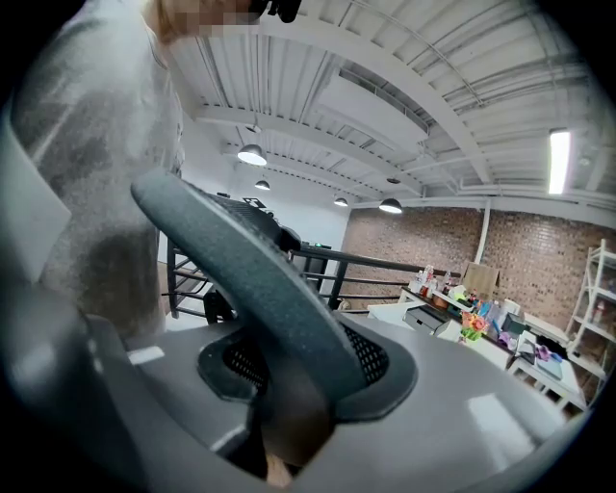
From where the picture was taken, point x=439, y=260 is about 2.816 m away.
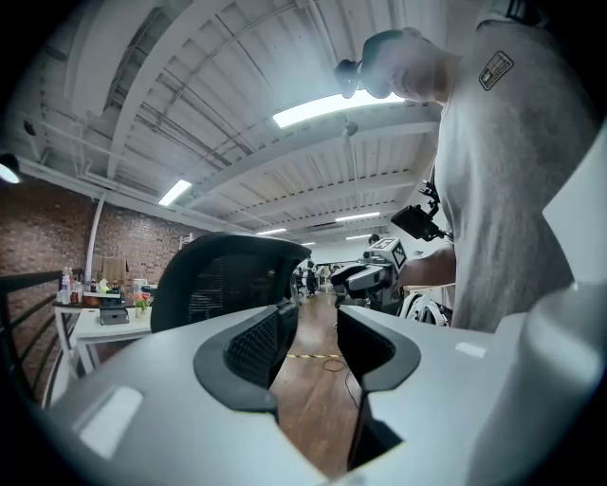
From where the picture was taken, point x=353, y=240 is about 4.888 m away.
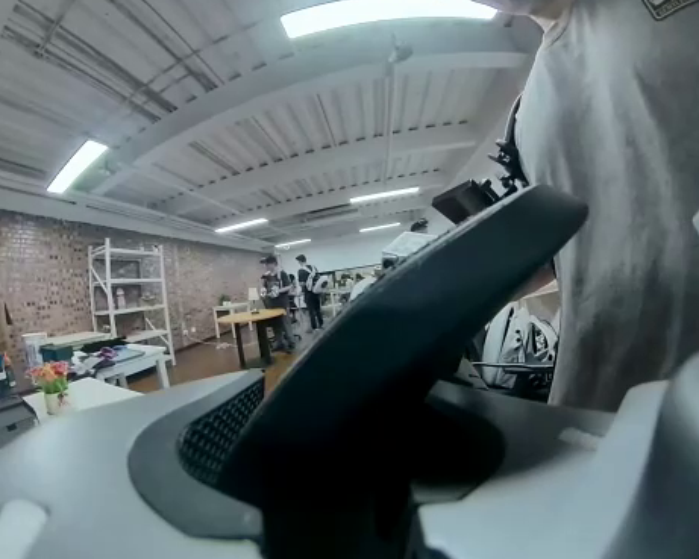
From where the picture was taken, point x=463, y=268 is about 0.082 m away.
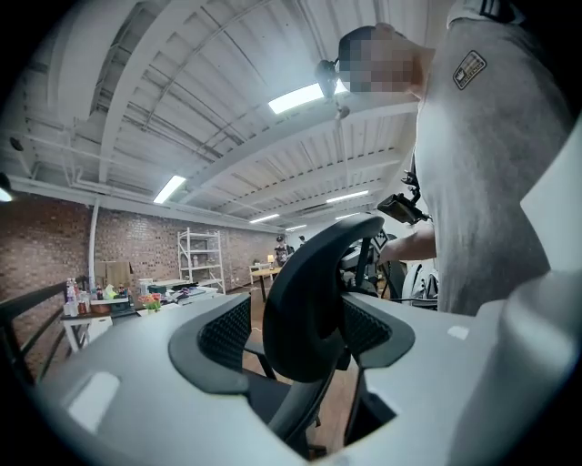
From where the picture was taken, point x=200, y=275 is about 3.558 m away.
